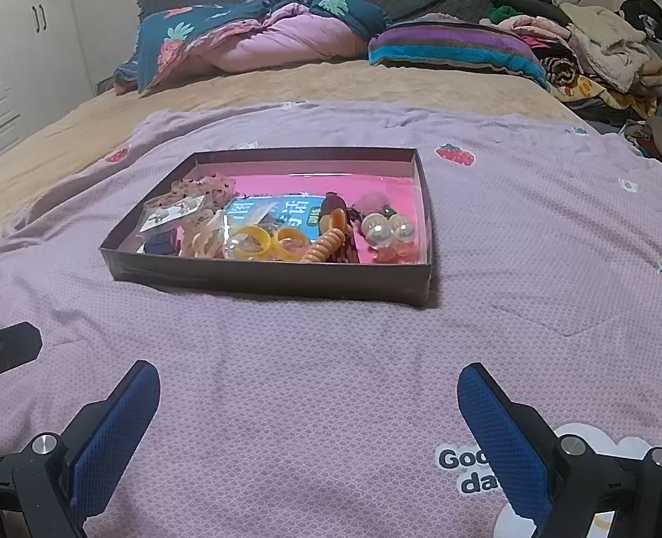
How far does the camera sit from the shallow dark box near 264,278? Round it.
That's 29 cm.

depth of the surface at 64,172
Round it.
Roughly 63 cm from the viewpoint.

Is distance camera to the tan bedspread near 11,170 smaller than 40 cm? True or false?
False.

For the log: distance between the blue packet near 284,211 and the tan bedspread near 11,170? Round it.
Looks like 96 cm.

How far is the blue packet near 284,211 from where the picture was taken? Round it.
It's roughly 39 cm from the lens.

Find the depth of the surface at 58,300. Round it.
I'd say 29 cm.

